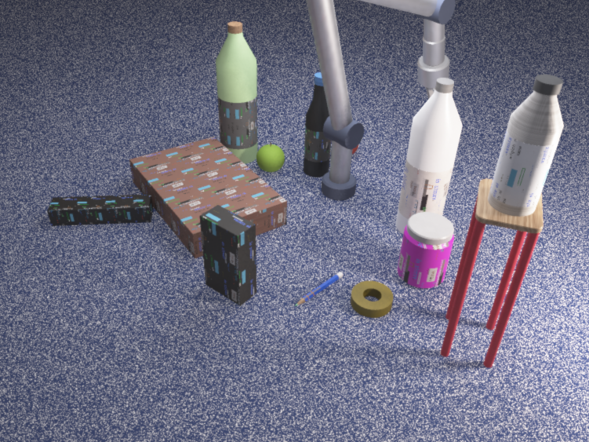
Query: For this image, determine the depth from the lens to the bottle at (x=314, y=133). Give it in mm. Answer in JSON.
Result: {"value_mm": 1247}
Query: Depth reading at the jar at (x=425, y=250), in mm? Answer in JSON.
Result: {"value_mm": 962}
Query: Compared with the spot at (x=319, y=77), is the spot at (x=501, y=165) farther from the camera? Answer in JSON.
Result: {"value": false}
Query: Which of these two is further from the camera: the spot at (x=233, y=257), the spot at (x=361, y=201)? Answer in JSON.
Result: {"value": "spot at (x=361, y=201)"}
